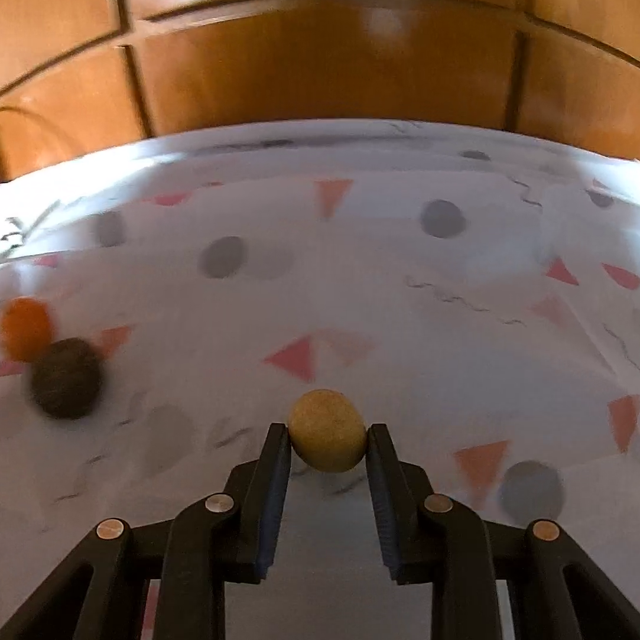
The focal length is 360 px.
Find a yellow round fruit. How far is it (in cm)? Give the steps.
Pixel: (327, 426)
Endpoints: (302, 396), (350, 467)
Size in pixels = √((350 - 302)² + (467 - 396)²) = 86 px
Real size ≈ 2.9 cm
Depth = focal length · real size / size in pixels = 360 · 2.9 / 86 = 12.1 cm
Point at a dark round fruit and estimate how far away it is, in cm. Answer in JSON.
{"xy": [67, 379], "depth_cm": 13.7}
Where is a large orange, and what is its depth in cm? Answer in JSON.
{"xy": [25, 320], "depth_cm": 14.9}
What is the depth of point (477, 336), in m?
0.173
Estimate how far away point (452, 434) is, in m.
0.141
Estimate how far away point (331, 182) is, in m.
0.220
